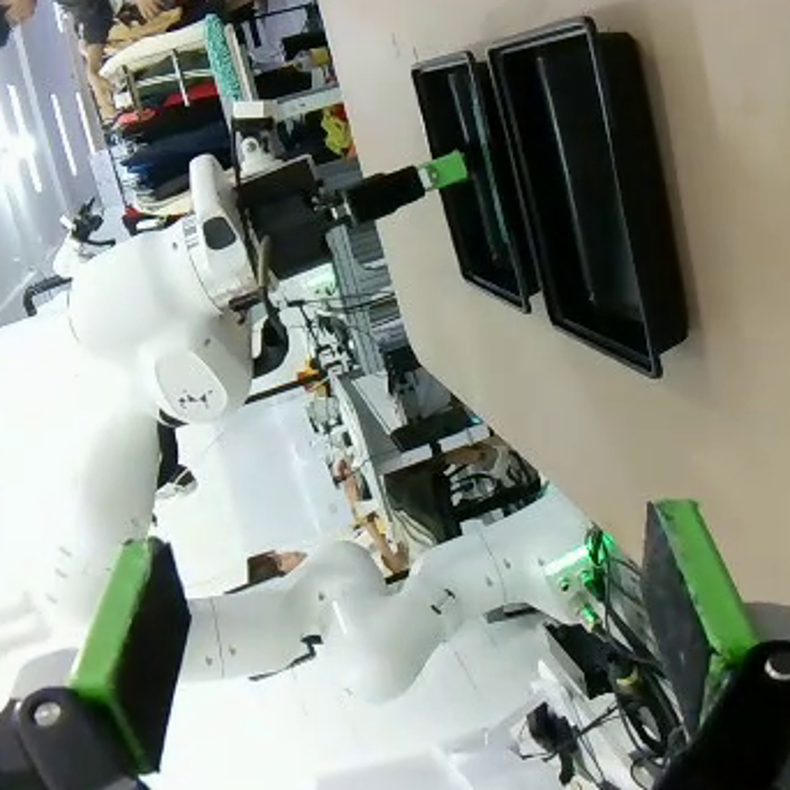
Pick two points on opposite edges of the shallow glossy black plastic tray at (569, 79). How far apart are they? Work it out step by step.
Real span ≈ 19.3 cm
Edges: (556, 25), (637, 369)
Span in the image = √((637 − 556)² + (369 − 25)²) = 353 px
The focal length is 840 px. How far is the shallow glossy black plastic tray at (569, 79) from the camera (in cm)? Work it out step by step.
Depth = focal length × real span ÷ span in the image = 840 × 19.3 ÷ 353 = 45.9 cm
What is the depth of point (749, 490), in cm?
43.3
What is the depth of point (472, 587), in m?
1.05
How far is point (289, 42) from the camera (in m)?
3.15
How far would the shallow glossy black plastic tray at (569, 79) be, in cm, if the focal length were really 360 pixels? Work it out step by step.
Depth = focal length × real span ÷ span in the image = 360 × 19.3 ÷ 353 = 19.7 cm
